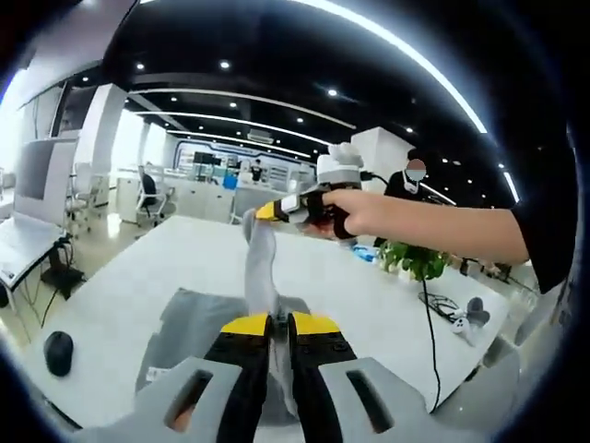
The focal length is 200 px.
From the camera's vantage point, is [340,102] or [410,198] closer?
[410,198]

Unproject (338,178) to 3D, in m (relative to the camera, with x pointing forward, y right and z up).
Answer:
(0.273, 0.072, 0.067)

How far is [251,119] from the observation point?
500.8 cm

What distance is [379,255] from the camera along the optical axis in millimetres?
982

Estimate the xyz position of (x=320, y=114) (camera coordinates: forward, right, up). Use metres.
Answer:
(3.723, 0.673, 2.375)

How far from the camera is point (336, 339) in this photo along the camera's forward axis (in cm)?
7.9

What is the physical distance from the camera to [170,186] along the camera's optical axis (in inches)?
100.19

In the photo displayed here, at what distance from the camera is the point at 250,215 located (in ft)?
1.19

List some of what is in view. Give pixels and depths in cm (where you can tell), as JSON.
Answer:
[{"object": "black mouse", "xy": [57, 353]}, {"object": "potted plant", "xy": [415, 258], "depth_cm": 74.1}, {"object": "black cable", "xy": [430, 327]}, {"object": "white table", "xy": [120, 287]}, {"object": "grey towel", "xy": [260, 267]}]

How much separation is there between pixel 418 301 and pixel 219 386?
0.88 metres

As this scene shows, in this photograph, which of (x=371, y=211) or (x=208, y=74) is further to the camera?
(x=208, y=74)

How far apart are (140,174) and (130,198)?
0.97 metres

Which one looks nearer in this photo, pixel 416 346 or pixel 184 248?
pixel 416 346

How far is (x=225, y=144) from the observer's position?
217.53 inches

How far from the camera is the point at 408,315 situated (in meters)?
0.54

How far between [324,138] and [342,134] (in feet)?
2.62

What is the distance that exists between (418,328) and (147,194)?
2.59m

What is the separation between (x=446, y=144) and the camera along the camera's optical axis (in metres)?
2.88
